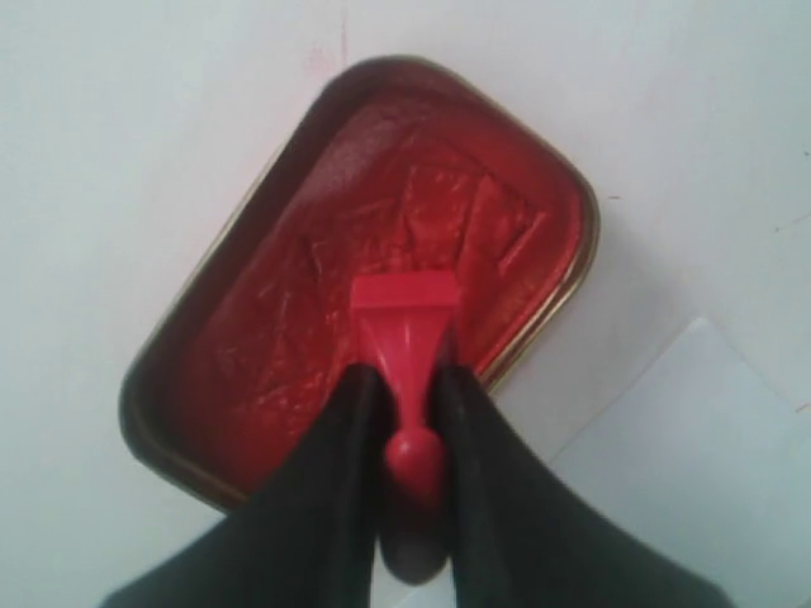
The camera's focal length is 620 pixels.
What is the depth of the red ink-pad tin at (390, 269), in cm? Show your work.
Actual span ≈ 13.7 cm
Edge pixels: (219, 505), (505, 113)
Span in pixels = √((505 − 219)² + (505 − 113)²) = 485 px
Distance = focal length × actual span ÷ span in pixels = 620 × 13.7 ÷ 485 = 17.5 cm
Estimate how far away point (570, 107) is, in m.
0.173
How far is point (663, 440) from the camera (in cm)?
19.9
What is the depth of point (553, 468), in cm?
20.0
